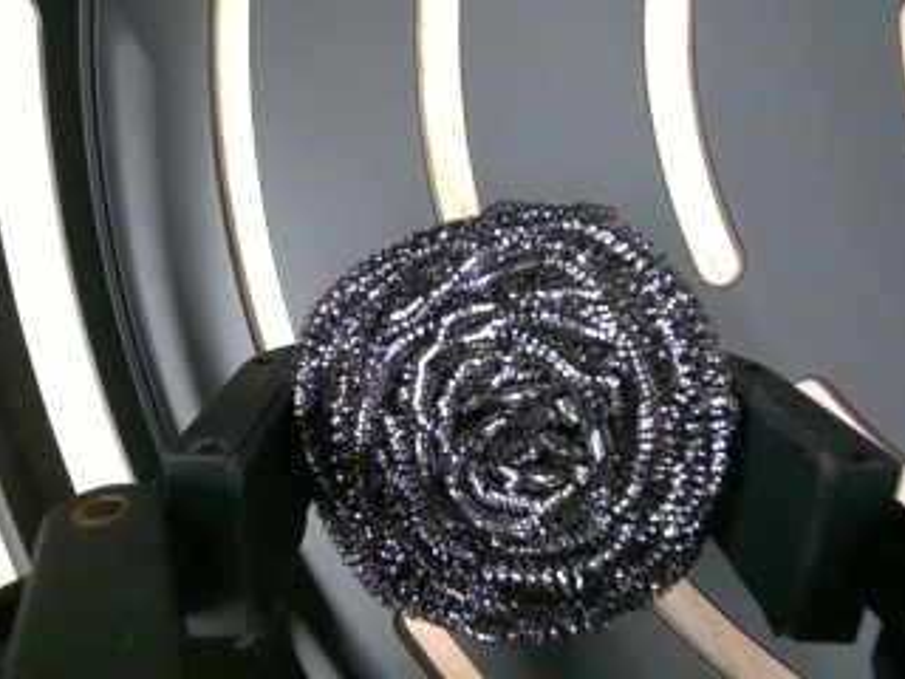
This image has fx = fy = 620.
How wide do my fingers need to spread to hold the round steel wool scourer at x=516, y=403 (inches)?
1.8 inches
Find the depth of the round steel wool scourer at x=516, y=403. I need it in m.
0.062 metres
